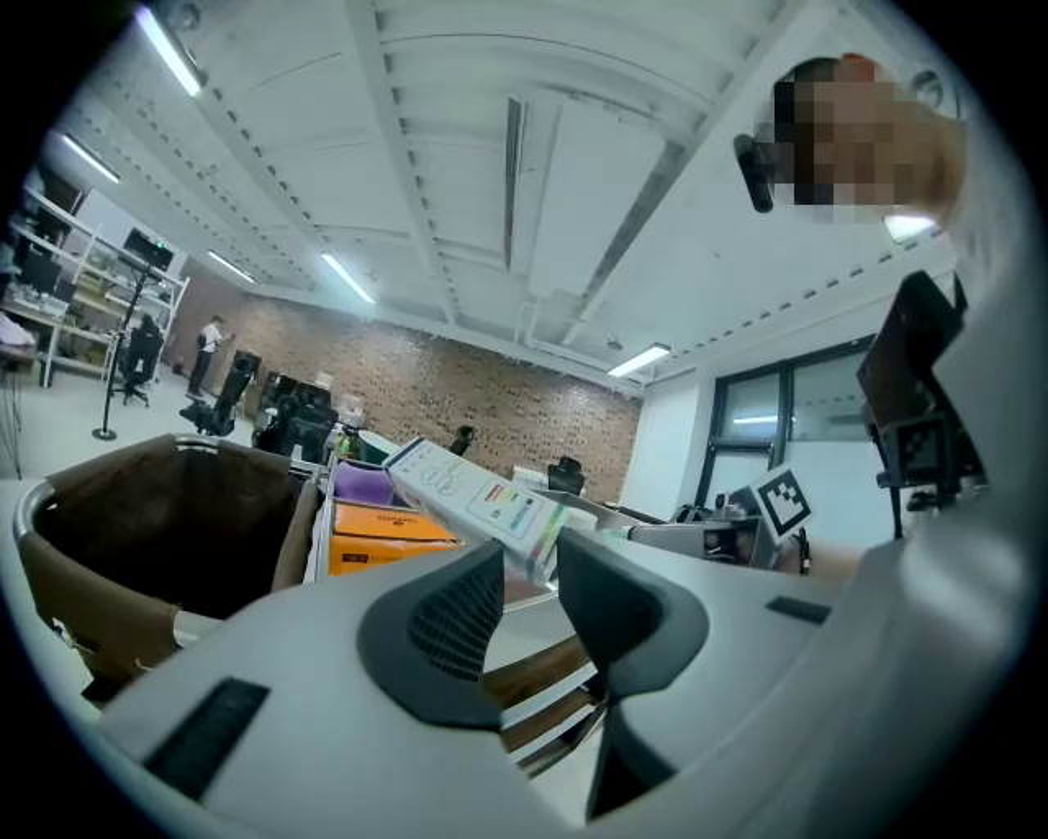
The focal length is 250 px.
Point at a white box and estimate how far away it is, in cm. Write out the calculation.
Pixel: (474, 498)
Edge pixels: (461, 531), (497, 476)
Apparent span = sqrt((497 - 461)^2 + (531 - 476)^2) = 66 px
Physical span ≈ 3.1 cm
Distance from the camera = focal length * physical span / apparent span = 250 * 3.1 / 66 = 11.7 cm
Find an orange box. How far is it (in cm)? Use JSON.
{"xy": [385, 538], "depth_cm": 23.6}
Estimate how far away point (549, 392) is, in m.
3.90
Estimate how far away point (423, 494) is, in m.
0.11
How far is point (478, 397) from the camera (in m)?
3.76
